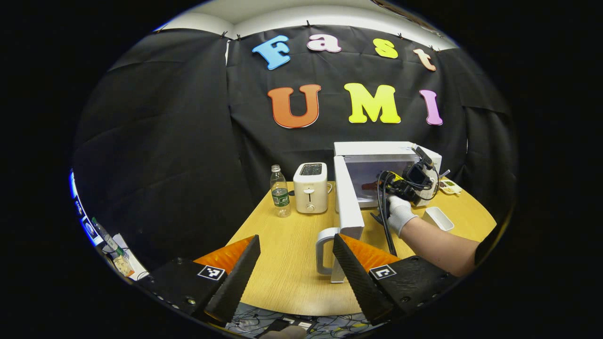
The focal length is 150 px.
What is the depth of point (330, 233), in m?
0.197
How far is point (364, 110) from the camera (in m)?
0.769
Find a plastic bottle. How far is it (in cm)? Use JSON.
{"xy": [279, 189], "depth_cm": 50.4}
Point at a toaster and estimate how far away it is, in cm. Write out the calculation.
Location: (311, 173)
Edge pixels: (294, 189), (327, 186)
Apparent span = √((327 − 294)² + (189 − 186)²) = 33 px
Real span ≈ 11.5 cm
Depth = focal length × real span / apparent span = 150 × 11.5 / 33 = 52.3 cm
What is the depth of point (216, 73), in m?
0.592
